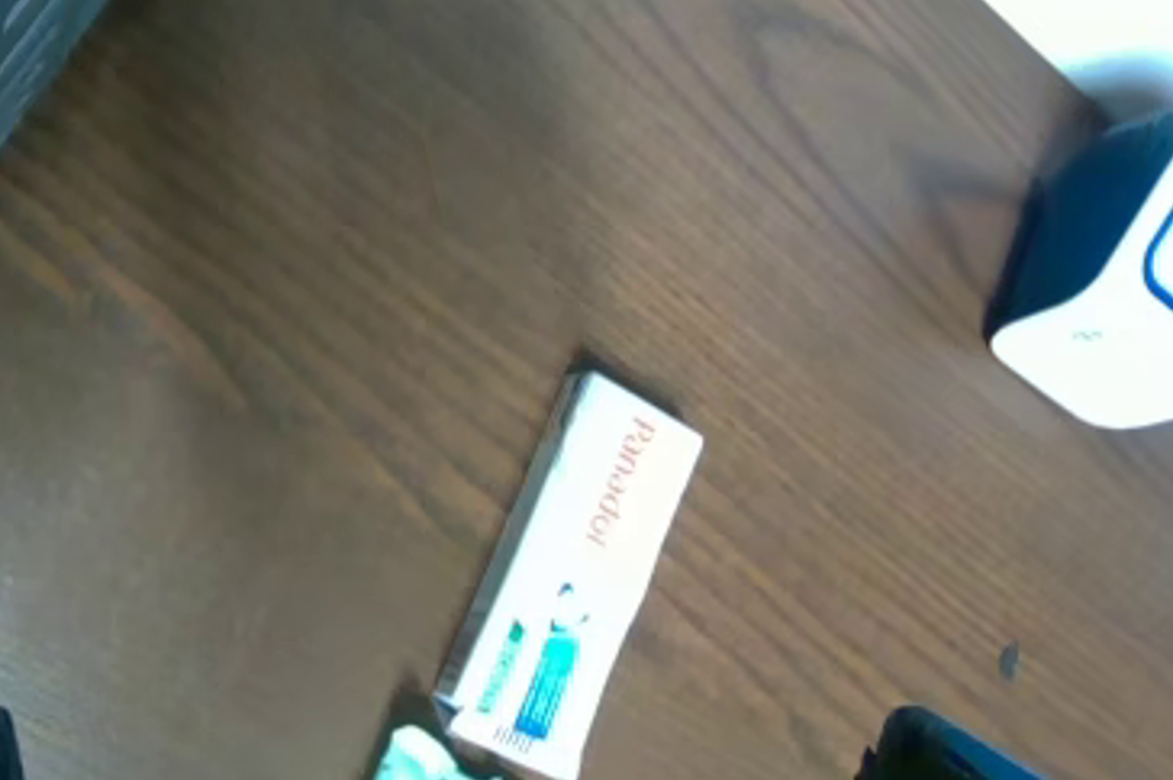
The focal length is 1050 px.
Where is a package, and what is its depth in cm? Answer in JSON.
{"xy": [578, 549], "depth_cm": 35.2}
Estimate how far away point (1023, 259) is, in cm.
47.8
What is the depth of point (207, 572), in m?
0.330
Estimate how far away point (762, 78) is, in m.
0.434
